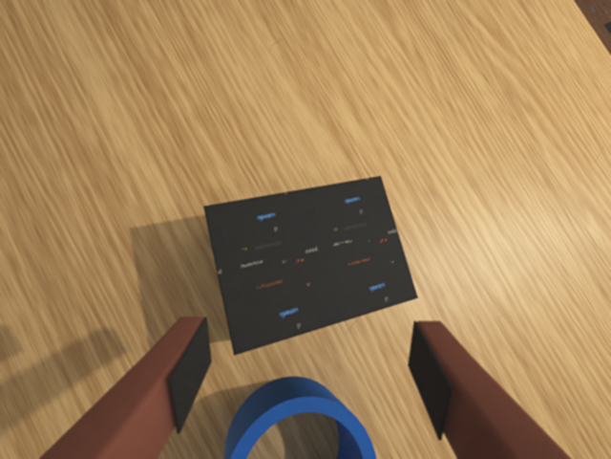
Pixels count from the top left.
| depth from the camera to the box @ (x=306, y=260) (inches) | 7.3 |
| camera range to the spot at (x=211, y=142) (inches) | 9.9 |
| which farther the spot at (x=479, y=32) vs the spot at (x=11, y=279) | spot at (x=479, y=32) |
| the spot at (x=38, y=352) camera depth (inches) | 7.7 |
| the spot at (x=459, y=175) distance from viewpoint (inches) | 12.0 |
